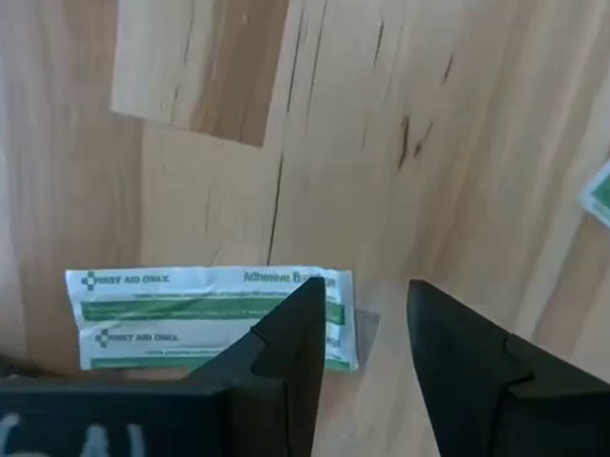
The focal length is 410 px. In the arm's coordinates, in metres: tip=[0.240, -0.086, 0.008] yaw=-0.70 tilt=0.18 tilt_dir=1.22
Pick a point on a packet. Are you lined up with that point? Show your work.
Packet: at (181, 319)
Spot straight below the gripper: (371, 284)
Gap right in the image ≈ -0.062 m
Gap up in the image ≈ -0.015 m
Image right, in the arm's axes = (cos(yaw), sin(yaw)) = (cos(-0.70), sin(-0.70)) = (0.765, -0.644)
Image up, in the arm's axes = (-sin(yaw), cos(yaw)) = (0.644, 0.765)
Move = gap right × image right + gap up × image up = -0.062 × (0.765, -0.644) + (-0.015) × (0.644, 0.765) = (-0.057, 0.028) m
Goal = tip + move = (0.240, -0.086) + (-0.057, 0.028) = (0.183, -0.058) m
Length of the move = √((-0.057)² + 0.028²) = 0.064 m
Lined up (within 0.02 m)? 0.064 ≥ 0.02, so no
